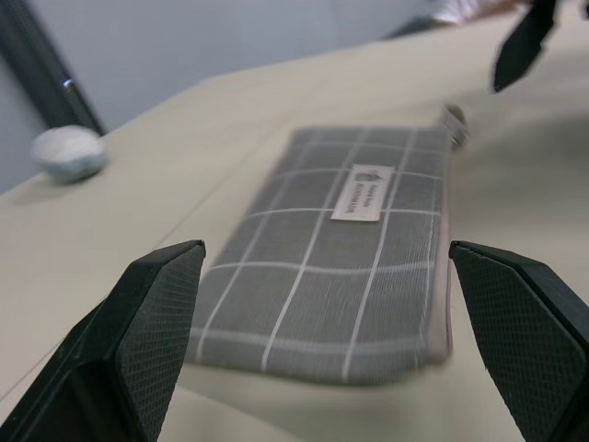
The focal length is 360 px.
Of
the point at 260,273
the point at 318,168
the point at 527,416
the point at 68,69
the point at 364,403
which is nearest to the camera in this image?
the point at 527,416

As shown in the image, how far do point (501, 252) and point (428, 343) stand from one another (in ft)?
0.168

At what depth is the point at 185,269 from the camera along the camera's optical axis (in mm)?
88

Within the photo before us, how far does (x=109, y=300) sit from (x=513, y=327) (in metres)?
0.078

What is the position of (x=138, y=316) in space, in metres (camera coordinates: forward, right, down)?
(0.063, -0.027, 0.016)

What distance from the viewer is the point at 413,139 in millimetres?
254

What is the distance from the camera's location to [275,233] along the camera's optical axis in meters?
0.195

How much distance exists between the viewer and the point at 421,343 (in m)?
0.123

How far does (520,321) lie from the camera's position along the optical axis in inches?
2.77

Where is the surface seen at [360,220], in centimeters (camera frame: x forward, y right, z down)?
(18.9, 3.4, -0.1)

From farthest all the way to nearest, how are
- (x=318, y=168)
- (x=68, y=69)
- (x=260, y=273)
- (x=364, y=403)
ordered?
1. (x=68, y=69)
2. (x=318, y=168)
3. (x=260, y=273)
4. (x=364, y=403)

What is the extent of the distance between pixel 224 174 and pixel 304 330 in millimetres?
225

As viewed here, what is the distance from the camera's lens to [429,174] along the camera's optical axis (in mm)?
214

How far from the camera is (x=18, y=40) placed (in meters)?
0.696

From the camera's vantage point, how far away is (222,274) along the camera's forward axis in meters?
0.180

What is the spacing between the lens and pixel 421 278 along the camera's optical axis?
5.91 inches

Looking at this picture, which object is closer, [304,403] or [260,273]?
[304,403]

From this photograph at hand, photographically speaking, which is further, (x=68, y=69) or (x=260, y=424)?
(x=68, y=69)

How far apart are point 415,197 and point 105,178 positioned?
0.361 m

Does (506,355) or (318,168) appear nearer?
(506,355)

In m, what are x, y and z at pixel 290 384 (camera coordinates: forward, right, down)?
(0.135, -0.002, 0.060)

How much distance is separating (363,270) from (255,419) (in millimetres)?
74

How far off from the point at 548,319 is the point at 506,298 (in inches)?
0.51
